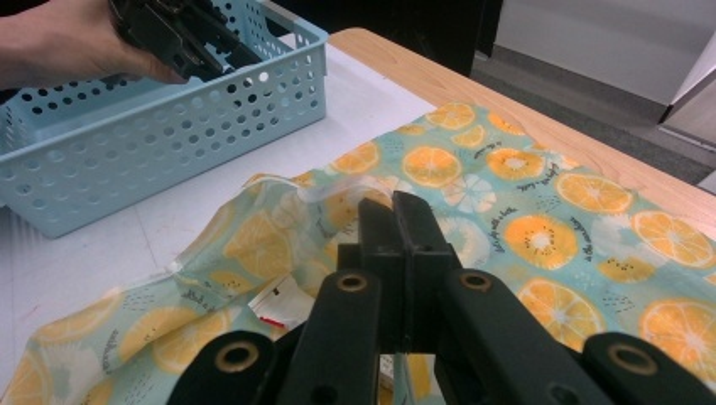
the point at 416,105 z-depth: 0.396 m
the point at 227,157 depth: 0.344 m
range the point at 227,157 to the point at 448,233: 0.214 m
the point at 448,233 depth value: 0.267 m
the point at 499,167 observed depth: 0.309 m
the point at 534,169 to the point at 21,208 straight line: 0.394 m
